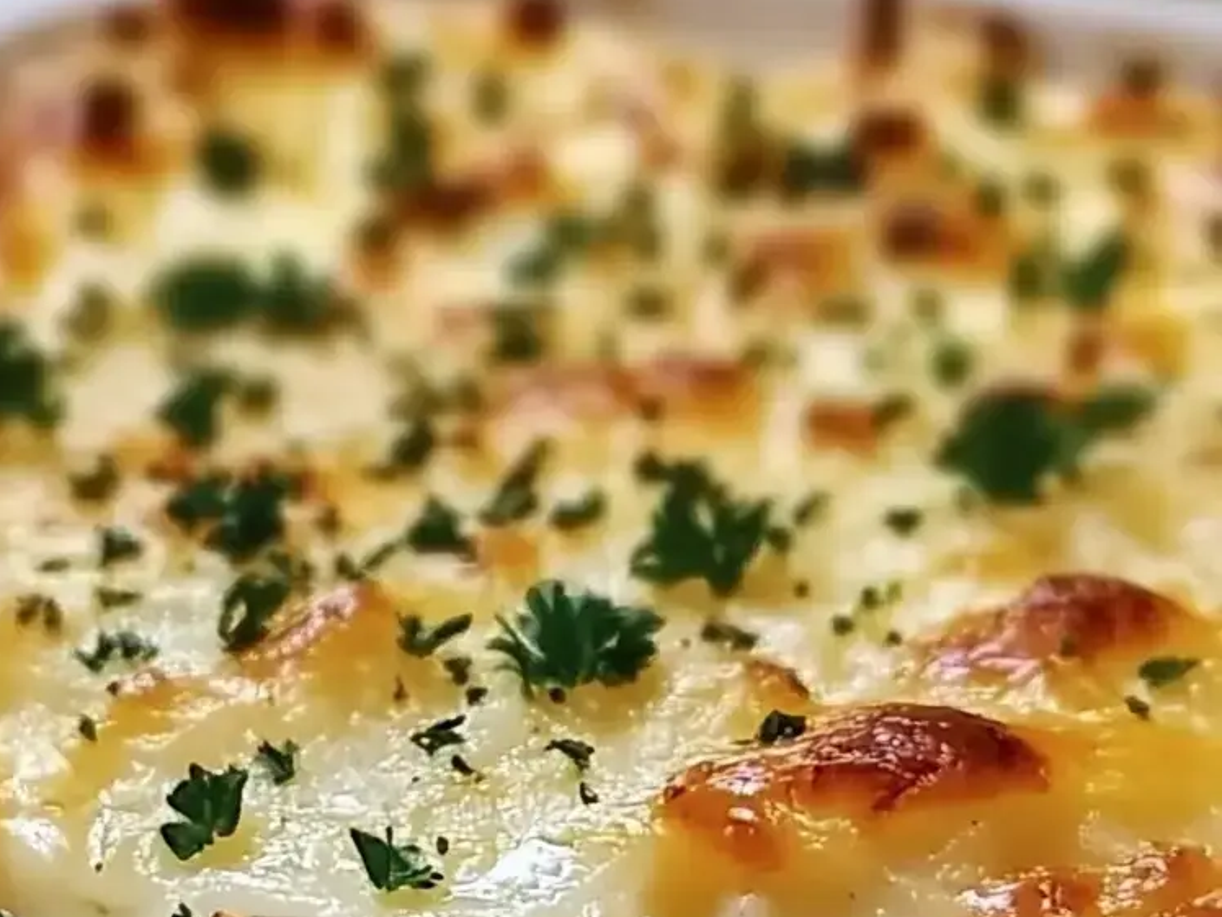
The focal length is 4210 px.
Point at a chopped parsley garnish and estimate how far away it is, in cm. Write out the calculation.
Pixel: (1033, 437)
Edge pixels: (938, 463), (1154, 399)
Apparent span = sqrt((1154 - 938)**2 + (463 - 399)**2) = 225 px
Physical span ~ 2.1 cm
Depth = focal length * physical span / apparent span = 4210 * 2.1 / 225 = 39.3 cm
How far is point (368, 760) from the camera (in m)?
0.34
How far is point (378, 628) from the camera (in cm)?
35.0
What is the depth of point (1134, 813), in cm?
32.9
